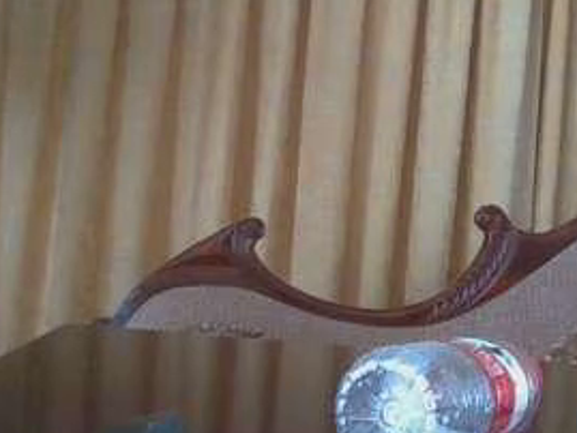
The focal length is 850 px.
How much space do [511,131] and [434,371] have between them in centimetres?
214.3

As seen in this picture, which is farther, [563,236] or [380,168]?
[380,168]

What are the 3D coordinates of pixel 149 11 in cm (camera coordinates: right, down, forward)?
(-40.5, -60.0, 251.3)

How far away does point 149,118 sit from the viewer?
252.0 centimetres

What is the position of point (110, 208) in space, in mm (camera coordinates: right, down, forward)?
(-521, -22, 2529)

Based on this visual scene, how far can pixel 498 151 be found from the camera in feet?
8.04

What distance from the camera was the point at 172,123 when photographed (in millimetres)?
2520

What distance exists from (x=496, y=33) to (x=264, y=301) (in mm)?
1119

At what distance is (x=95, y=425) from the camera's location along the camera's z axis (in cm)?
47.0

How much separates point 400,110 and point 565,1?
0.61 m

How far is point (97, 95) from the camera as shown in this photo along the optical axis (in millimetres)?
2520

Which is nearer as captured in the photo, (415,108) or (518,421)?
(518,421)

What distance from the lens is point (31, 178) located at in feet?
8.29

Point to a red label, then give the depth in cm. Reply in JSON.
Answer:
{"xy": [505, 391], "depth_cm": 45.1}

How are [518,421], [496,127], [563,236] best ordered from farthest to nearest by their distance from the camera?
1. [496,127]
2. [563,236]
3. [518,421]

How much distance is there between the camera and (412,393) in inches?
15.59

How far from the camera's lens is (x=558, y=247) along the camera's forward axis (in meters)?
1.98

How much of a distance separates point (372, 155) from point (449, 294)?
65.5 cm
